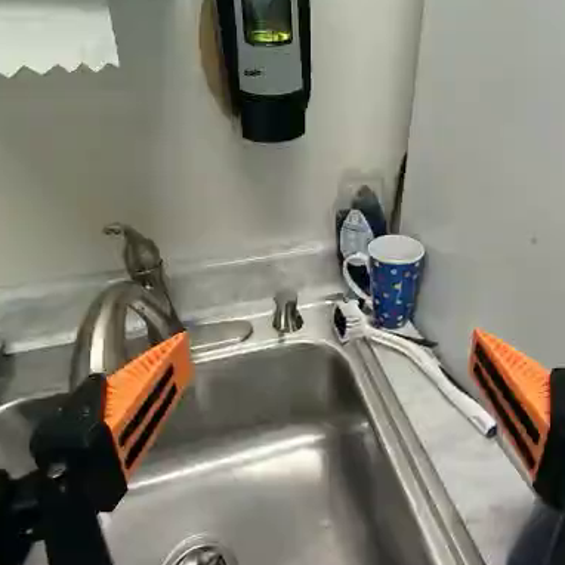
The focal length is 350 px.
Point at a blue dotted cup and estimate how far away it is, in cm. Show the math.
Position in the image: (394, 259)
Edges: (369, 243), (415, 307)
Span in the image = √((415 - 369)² + (307 - 243)²) = 79 px
Physical span ≈ 13.1 cm
Depth = focal length × physical span / span in the image = 350 × 13.1 / 79 = 58.0 cm
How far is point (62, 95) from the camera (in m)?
0.452
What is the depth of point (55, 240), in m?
0.541
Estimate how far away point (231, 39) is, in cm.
40.0
